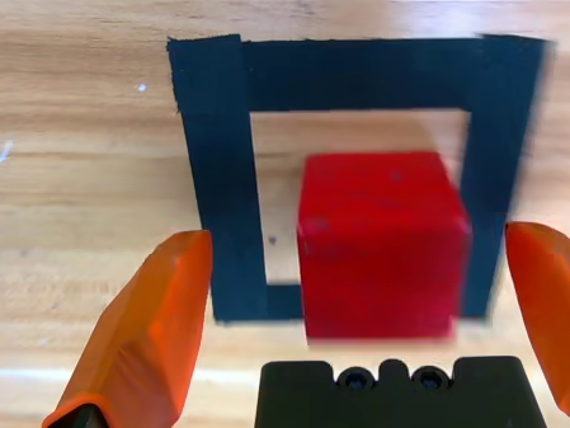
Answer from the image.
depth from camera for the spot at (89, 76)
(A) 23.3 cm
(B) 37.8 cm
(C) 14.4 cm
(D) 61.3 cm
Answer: C
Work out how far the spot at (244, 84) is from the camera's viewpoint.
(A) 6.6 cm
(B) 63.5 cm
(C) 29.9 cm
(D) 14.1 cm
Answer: D
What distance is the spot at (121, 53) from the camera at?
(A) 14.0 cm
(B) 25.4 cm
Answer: A
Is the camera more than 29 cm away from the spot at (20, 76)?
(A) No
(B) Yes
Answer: A
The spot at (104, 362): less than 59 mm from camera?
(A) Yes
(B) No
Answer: B
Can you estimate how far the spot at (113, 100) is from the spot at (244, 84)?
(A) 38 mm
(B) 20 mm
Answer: A
